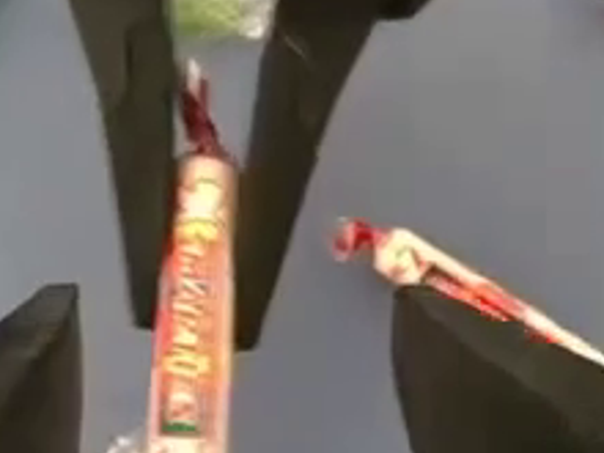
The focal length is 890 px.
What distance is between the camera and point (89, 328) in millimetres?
219

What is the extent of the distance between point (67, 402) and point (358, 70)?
19.4 centimetres

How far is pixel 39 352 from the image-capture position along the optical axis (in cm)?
8.2

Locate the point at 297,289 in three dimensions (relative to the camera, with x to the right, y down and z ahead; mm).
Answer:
(-2, 15, 223)

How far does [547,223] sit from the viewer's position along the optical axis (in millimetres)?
231

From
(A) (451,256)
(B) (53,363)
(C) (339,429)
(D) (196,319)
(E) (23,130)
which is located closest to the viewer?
(B) (53,363)

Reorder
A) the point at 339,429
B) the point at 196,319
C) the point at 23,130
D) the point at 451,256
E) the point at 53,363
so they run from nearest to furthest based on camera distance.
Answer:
the point at 53,363 → the point at 196,319 → the point at 339,429 → the point at 451,256 → the point at 23,130

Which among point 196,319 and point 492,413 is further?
point 196,319

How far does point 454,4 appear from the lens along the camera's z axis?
28.3cm

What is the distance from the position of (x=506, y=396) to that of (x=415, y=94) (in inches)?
7.33

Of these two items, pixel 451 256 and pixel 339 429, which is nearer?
pixel 339 429

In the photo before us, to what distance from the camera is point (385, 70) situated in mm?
267

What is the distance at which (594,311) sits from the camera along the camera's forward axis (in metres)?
0.216

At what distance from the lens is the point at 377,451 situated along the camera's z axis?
7.78 inches

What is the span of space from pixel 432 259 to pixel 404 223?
20 mm

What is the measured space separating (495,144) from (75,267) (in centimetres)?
11.7

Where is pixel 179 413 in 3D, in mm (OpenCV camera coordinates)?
(-18, 27, 128)

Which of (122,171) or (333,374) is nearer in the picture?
(122,171)

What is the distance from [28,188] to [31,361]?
0.180m

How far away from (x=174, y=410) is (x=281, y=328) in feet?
0.294

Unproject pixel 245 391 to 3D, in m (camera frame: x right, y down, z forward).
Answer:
(-0.014, 0.038, 0.207)

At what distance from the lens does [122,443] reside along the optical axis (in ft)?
0.653

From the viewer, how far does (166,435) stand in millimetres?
128
